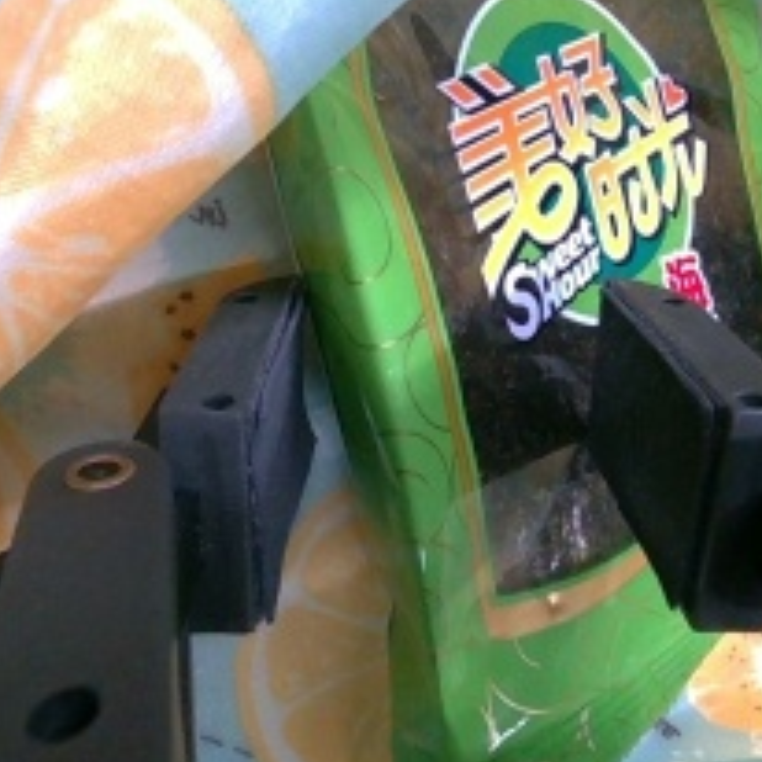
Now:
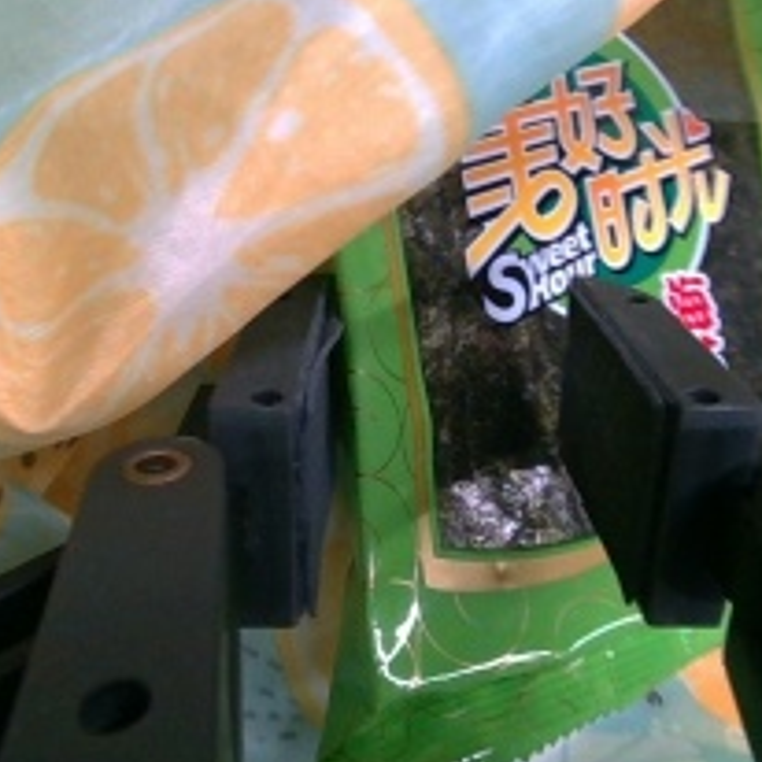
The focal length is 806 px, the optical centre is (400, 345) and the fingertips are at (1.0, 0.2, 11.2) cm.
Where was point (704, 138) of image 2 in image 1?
[682, 106]
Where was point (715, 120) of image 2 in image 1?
[691, 84]
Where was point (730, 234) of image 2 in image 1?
[712, 207]
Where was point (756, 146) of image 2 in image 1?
[729, 108]
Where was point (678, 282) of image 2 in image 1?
[675, 264]
